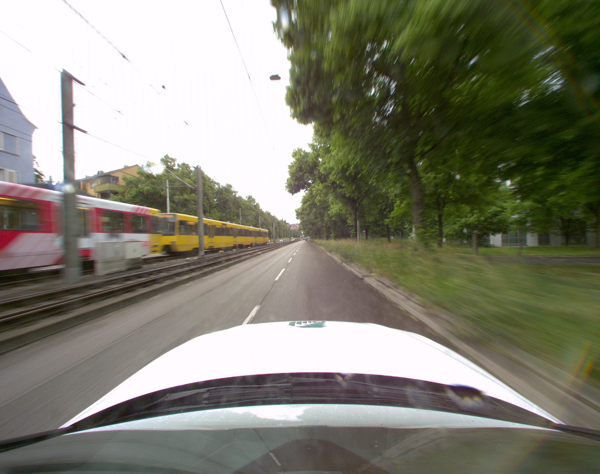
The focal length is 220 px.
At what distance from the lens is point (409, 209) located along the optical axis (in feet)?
64.8

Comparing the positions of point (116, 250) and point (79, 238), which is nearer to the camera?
point (79, 238)

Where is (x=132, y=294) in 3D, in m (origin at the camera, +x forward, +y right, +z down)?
(5.52, -4.22, 1.43)

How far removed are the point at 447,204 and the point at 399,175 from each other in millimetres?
13568

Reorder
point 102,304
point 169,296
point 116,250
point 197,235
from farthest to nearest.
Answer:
point 197,235, point 116,250, point 169,296, point 102,304

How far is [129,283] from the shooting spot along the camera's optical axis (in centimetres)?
770

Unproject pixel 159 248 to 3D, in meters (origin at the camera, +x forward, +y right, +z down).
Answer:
(15.27, -9.84, 0.88)

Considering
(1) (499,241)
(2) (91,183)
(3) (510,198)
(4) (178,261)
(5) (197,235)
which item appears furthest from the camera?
(2) (91,183)

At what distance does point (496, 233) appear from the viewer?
26024 millimetres

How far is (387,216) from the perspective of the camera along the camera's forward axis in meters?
24.5

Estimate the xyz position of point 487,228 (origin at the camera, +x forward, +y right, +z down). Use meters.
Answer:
(24.82, 20.27, -0.75)

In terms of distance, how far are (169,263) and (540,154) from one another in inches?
661

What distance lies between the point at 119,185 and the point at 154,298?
155 ft

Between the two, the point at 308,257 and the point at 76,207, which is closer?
the point at 76,207

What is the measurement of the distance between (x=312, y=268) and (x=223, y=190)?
58759 millimetres

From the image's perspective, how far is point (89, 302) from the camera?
5.17 metres

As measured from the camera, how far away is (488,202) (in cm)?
1540

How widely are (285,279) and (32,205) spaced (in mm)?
11657

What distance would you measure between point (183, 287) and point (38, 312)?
302 centimetres

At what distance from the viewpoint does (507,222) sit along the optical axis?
2330cm

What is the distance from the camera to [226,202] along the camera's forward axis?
6061cm

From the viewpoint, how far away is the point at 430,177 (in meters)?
13.2

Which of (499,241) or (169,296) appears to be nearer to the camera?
(169,296)
